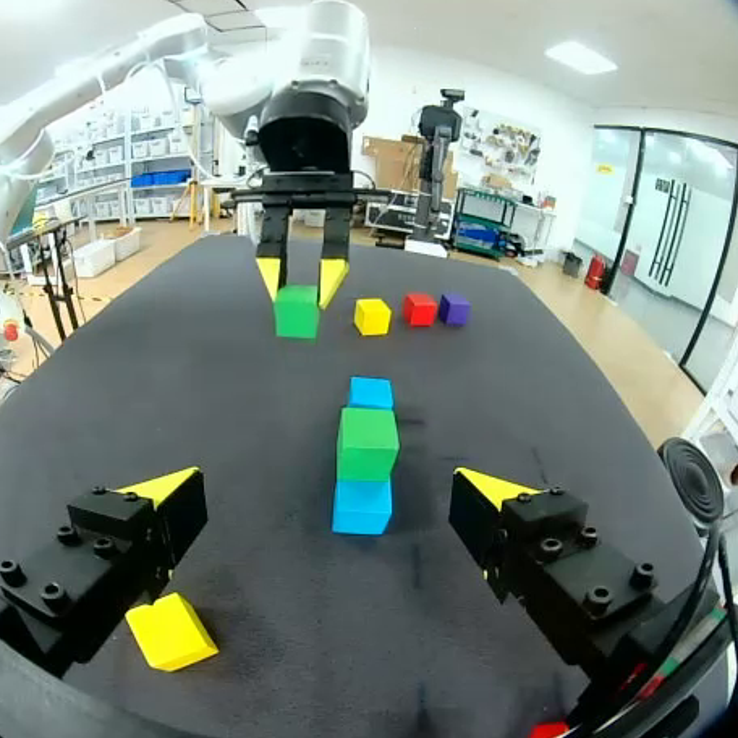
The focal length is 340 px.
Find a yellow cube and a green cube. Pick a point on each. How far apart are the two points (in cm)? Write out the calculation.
Yellow cube: pixel (170, 623), depth ~ 9.8 cm
Green cube: pixel (368, 434), depth ~ 17.5 cm
Offset across the image ~ 11.4 cm
Depth offset = 17.5 - 9.8 = 7.7 cm
Straight-line distance = sqrt(offset across the image**2 + depth offset**2) = sqrt(11.4**2 + 7.7**2) = 13.8 cm
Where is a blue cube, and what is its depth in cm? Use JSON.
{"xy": [360, 502], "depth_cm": 17.3}
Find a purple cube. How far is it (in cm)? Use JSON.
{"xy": [453, 309], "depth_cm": 41.5}
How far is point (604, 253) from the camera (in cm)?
344.4
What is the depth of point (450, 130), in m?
1.98
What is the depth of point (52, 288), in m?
1.12
